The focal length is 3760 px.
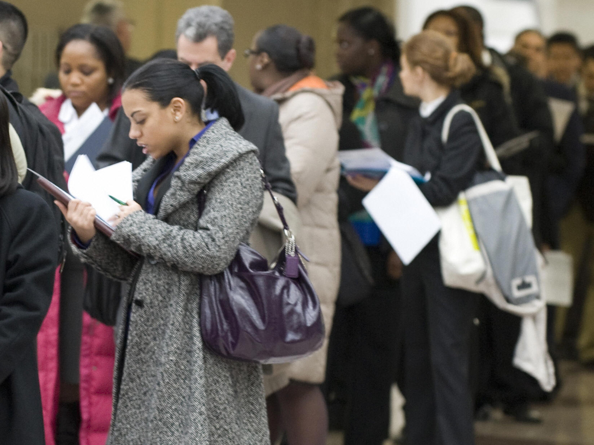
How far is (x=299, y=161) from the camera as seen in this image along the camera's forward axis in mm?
14240

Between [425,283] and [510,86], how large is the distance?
4449 millimetres

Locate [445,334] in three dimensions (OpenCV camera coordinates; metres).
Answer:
(0.59, 0.44, 14.90)

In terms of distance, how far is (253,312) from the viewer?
31.8ft

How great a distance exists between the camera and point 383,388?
1699cm

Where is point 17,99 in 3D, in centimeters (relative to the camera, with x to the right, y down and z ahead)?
(-83, -36, 1118)

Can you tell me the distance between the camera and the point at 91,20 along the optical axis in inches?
770

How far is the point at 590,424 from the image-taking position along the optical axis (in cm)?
2018

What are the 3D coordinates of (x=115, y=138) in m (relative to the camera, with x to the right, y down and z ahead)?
(-0.62, -0.29, 12.87)

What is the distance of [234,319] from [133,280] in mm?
337

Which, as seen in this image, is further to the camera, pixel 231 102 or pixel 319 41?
pixel 319 41

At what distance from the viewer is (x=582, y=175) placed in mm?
23421

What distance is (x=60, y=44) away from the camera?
1404cm

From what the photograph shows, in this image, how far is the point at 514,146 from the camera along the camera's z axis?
56.2ft

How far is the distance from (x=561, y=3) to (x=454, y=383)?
180ft

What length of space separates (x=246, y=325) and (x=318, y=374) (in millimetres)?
4432

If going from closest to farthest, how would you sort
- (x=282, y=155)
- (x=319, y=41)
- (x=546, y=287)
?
(x=282, y=155) < (x=546, y=287) < (x=319, y=41)

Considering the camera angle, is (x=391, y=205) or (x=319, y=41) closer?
(x=391, y=205)

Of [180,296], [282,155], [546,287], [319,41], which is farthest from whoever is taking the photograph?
[319,41]

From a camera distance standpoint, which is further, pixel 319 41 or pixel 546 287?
pixel 319 41

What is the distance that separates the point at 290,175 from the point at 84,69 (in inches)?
34.9

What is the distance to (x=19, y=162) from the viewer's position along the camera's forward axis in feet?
32.9

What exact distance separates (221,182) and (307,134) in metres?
4.57
